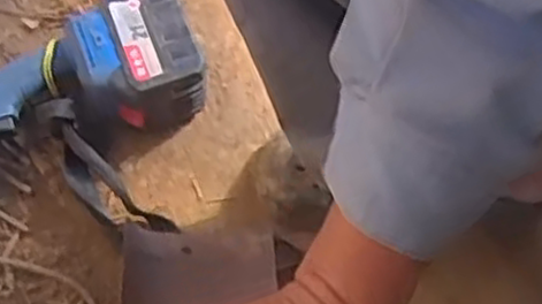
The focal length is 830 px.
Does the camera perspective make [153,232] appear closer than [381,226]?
No

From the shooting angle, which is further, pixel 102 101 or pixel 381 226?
pixel 102 101

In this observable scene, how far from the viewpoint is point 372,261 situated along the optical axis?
40.3cm

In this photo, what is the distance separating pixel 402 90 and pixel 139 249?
14.63 inches

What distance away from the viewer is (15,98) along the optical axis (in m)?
0.71

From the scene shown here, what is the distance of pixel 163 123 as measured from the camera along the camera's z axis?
739mm

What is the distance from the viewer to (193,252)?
2.307ft

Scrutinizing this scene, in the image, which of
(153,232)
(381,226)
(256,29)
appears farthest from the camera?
(153,232)

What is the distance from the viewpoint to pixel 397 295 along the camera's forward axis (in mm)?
409

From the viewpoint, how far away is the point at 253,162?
763 millimetres

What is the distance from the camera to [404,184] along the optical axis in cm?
38.6

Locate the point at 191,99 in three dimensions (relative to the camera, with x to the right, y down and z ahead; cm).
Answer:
(-7.0, -4.6, 73.1)

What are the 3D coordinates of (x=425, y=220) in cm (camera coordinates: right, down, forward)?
(7.0, 3.2, 39.4)

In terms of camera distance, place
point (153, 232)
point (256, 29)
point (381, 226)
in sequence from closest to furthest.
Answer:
1. point (381, 226)
2. point (256, 29)
3. point (153, 232)

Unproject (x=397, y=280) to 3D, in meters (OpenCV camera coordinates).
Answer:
(0.060, 0.062, 0.408)

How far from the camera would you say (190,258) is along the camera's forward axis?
692mm

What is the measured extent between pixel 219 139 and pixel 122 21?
138 mm

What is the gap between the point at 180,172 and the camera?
0.75 m

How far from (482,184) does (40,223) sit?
43.9 cm

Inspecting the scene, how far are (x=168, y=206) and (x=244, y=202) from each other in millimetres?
67

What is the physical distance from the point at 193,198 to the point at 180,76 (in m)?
0.11

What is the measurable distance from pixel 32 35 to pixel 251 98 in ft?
0.73
